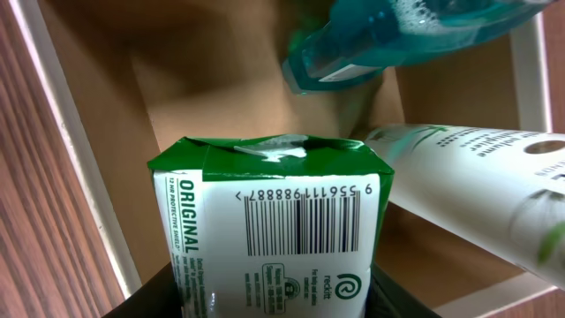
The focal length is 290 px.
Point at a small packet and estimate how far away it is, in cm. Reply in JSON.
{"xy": [271, 201], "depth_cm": 6.2}
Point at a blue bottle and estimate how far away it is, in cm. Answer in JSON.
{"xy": [381, 34], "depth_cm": 8.2}
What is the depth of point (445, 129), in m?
0.135
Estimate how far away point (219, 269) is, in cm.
6.6
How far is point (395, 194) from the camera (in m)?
0.144
